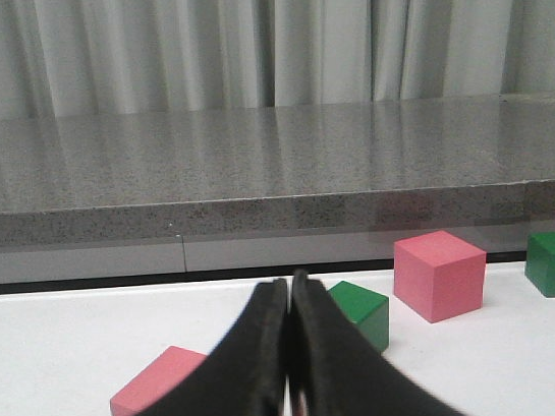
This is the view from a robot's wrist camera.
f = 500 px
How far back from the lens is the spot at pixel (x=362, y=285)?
It's roughly 536 mm from the lens.

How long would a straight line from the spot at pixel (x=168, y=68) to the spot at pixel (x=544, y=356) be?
I get 977 mm.

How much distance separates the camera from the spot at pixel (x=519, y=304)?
486 mm or so.

